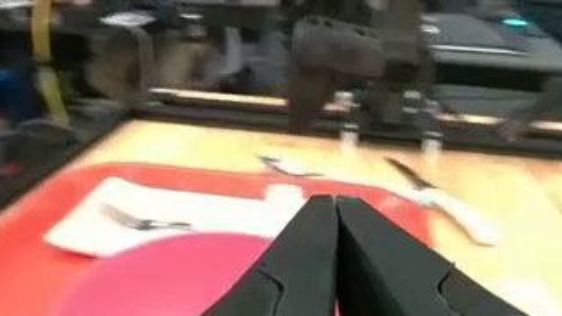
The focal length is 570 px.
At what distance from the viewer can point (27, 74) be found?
2.830 metres

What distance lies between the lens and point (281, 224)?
0.509 m

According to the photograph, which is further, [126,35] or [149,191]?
[126,35]

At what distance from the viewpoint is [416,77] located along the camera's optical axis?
0.759 metres

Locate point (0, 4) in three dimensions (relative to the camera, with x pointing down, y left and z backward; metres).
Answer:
(-0.685, 1.253, -2.434)

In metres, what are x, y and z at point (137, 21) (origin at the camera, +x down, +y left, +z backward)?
(-0.558, 0.592, -2.264)

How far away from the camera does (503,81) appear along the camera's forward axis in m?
1.071

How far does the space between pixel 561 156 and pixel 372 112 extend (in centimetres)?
25.1

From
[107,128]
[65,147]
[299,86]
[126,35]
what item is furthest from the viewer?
[126,35]

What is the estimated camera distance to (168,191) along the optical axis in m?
0.558

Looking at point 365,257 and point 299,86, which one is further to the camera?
point 299,86

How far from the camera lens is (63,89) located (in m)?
3.065

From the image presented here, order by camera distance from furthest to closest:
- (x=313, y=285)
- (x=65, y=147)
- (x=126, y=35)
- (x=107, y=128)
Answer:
(x=126, y=35) → (x=107, y=128) → (x=65, y=147) → (x=313, y=285)

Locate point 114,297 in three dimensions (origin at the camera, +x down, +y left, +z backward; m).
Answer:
(0.074, 0.090, -0.304)

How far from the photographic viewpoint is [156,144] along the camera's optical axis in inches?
27.97

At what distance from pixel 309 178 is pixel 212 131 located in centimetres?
22.9

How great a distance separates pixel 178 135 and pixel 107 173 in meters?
0.187

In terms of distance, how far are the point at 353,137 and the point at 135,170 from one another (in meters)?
0.308

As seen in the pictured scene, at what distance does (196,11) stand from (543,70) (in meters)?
0.714

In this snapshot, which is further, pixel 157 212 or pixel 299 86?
pixel 157 212

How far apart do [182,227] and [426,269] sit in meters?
0.432

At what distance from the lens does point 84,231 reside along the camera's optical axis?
0.474 m

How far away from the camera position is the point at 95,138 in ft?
2.269
